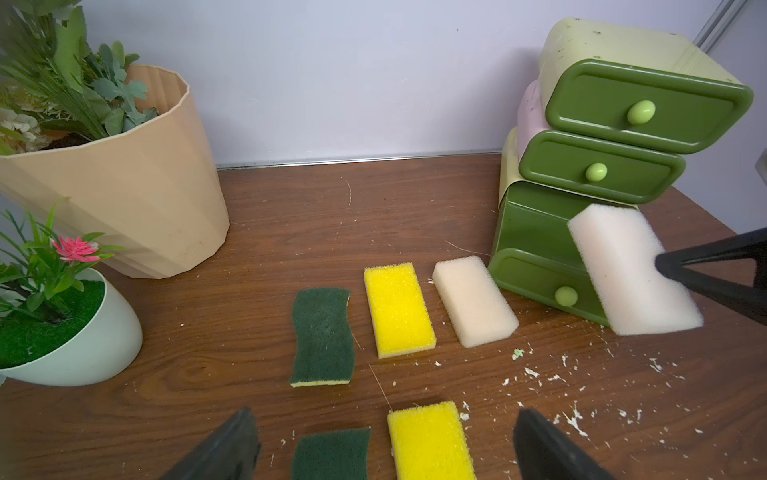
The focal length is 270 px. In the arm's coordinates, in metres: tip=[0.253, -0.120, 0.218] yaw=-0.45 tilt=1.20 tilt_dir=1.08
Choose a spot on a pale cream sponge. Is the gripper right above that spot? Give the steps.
Pale cream sponge: at (630, 271)
Going straight down, the gripper lands at: (363, 476)
Gap right in the picture ≈ 0.225 m
Gap up in the picture ≈ 0.123 m
Picture right, in the arm's axes = (cos(yaw), sin(yaw)) = (cos(-0.45), sin(-0.45)) = (0.900, -0.435)
Picture up, in the arm's axes = (-sin(yaw), cos(yaw)) = (0.435, 0.900)
Move = gap right · picture right + gap up · picture up = 0.225 · (0.900, -0.435) + 0.123 · (0.435, 0.900) = (0.256, 0.013) m
Target = tip + move = (0.253, -0.120) + (0.256, 0.013) = (0.509, -0.107) m
Length of the move = √(0.256² + 0.013²) = 0.256 m
Lined up (within 0.02 m)? 0.256 ≥ 0.02, so no
